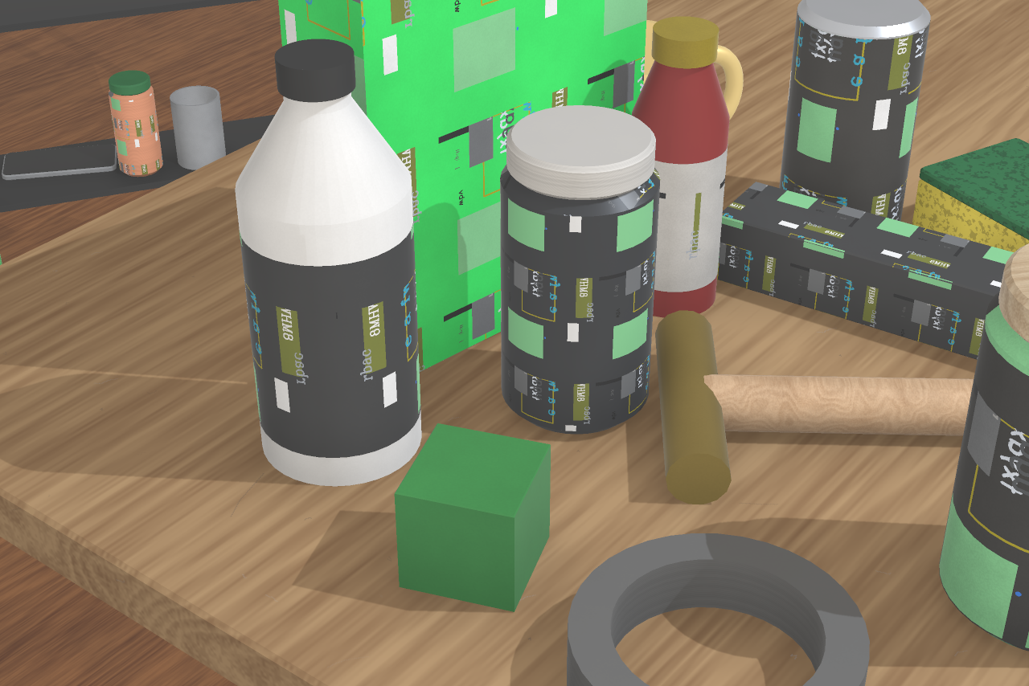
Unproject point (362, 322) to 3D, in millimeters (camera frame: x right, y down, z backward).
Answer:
(-60, -8, -641)

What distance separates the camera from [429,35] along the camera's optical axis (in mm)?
670

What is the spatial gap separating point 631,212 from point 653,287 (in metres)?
0.051

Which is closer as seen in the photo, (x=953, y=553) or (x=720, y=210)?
(x=953, y=553)

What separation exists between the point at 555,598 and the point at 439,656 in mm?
54

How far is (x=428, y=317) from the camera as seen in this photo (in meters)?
0.741

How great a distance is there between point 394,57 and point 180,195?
278 millimetres

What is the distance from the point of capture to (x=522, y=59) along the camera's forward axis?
2.345ft

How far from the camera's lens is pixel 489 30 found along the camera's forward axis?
693 millimetres

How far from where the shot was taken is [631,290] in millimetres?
674

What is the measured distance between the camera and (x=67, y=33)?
3.416 m

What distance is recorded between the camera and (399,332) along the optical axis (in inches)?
25.90

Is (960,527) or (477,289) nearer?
(960,527)

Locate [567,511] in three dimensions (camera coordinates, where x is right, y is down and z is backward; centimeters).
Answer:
(2.2, 7.0, -66.7)

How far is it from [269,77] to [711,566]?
2746 mm

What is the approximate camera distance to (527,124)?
2.201 ft

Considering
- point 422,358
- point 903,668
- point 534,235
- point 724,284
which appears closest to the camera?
point 903,668
